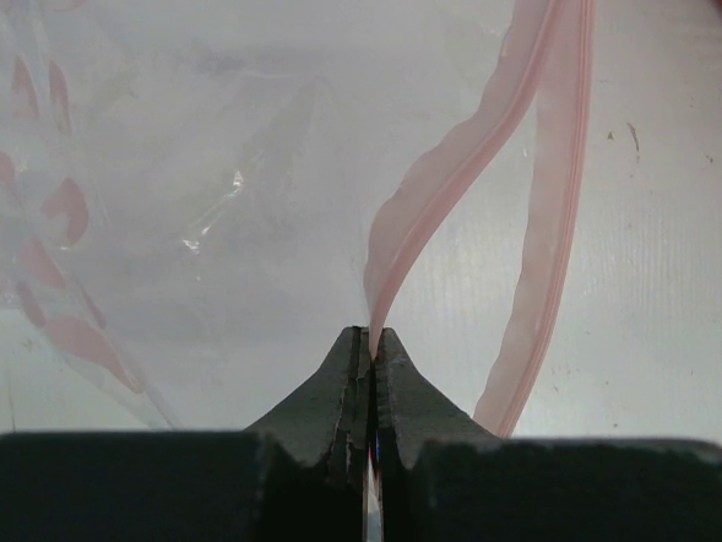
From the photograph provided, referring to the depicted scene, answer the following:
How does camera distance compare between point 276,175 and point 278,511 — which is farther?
point 276,175

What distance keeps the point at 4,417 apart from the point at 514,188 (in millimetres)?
356

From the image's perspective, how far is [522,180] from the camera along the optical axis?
347mm

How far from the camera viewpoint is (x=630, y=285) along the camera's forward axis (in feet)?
1.118

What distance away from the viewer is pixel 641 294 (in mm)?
341

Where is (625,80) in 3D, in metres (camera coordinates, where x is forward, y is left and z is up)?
(0.342, -0.175, 0.126)

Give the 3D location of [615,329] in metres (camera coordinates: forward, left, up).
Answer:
(0.340, -0.167, -0.038)

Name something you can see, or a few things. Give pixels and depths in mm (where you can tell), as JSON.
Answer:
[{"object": "white bench", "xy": [687, 282], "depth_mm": 342}, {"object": "thin pink-red zipper strip", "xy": [443, 172], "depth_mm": 348}, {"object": "clear crinkly zip-top bag", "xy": [159, 158]}]

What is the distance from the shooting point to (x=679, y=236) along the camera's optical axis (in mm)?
342

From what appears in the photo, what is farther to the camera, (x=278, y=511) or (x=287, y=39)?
(x=287, y=39)

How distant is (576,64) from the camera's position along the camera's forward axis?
0.344 metres

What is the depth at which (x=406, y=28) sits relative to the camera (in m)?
0.347

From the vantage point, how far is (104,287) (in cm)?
32.4

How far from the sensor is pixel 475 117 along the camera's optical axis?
13.84 inches

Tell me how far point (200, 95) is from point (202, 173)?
0.049m

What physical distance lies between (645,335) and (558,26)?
0.212m

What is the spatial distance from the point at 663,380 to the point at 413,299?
176 mm
